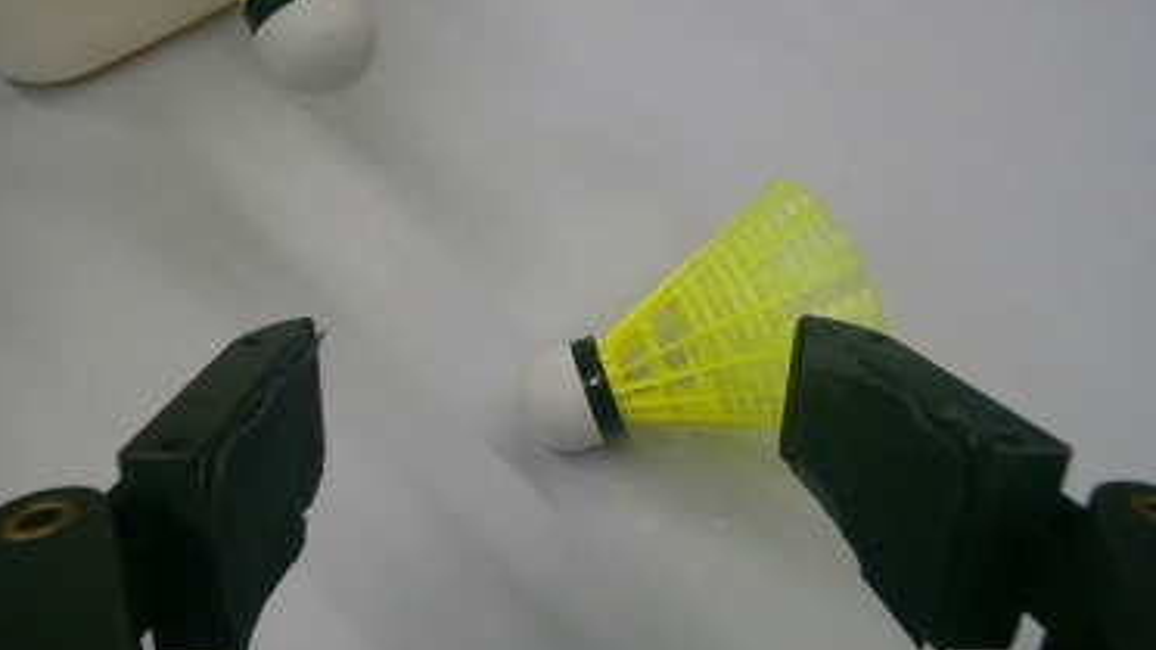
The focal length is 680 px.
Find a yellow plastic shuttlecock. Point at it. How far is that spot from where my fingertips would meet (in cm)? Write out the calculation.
Where the fingertips would meet: pixel (549, 353), depth: about 11.2 cm
Yellow plastic shuttlecock: pixel (688, 368), depth: about 15.0 cm
Ahead = object depth - fingertip depth = 15.0 - 11.2 = 3.8 cm
Right of the fingertips: about 3.4 cm
Down from the fingertips: about 0.6 cm
Total distance = sqrt(ahead^2 + right^2 + down^2) = sqrt(3.8^2 + 3.4^2 + 0.6^2) = 5.1 cm
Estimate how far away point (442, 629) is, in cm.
15.4
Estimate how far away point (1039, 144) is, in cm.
23.2
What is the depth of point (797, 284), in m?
0.140
